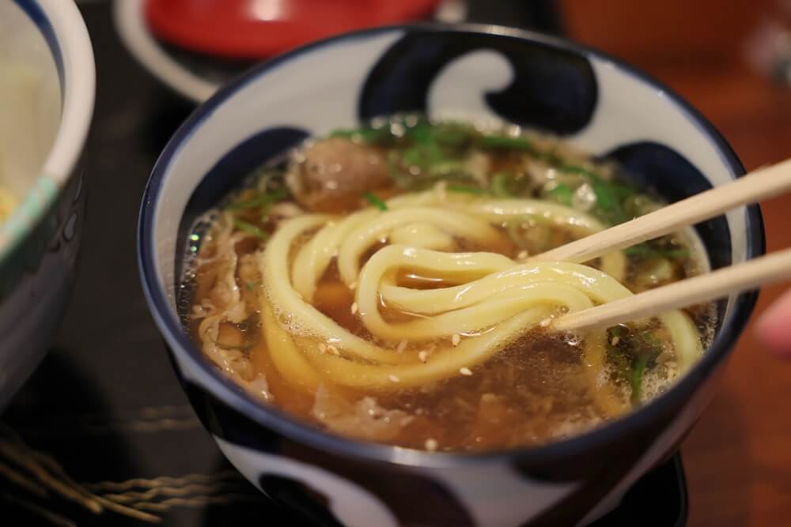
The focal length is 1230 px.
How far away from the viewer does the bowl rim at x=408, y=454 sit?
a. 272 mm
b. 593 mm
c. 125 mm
a
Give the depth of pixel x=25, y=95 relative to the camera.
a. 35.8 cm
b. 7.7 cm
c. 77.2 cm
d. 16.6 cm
a
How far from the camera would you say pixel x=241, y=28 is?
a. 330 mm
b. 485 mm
b
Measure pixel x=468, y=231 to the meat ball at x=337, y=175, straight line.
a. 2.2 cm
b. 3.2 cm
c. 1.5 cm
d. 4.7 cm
d
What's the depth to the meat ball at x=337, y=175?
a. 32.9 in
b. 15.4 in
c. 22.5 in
b
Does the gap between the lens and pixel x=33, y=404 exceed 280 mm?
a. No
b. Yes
b
